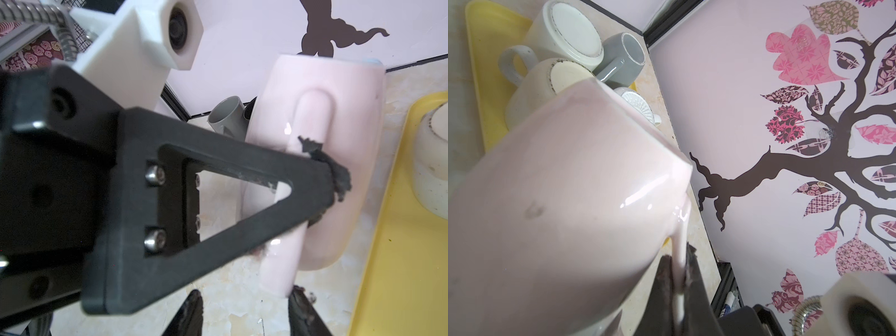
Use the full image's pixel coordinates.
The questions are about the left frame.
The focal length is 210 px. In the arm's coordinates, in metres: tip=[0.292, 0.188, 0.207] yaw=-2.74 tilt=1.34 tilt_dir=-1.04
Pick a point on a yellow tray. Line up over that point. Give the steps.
Yellow tray: pixel (439, 276)
Where the gripper would land: (241, 297)
Gap right in the image ≈ 0.117 m
Gap up in the image ≈ 0.055 m
Image right, in the arm's axes = (cos(yaw), sin(yaw)) = (cos(-2.74), sin(-2.74)) = (-0.920, -0.391)
Image up, in the arm's axes = (-sin(yaw), cos(yaw)) = (0.391, -0.920)
Move = gap right · image right + gap up · image up = 0.117 · (-0.920, -0.391) + 0.055 · (0.391, -0.920) = (-0.086, -0.096) m
New position = tip + move = (0.292, 0.188) + (-0.086, -0.096) = (0.206, 0.092) m
Length of the move = √((-0.086)² + (-0.096)²) = 0.129 m
Already lined up (within 0.02 m)? 0.129 ≥ 0.02, so no
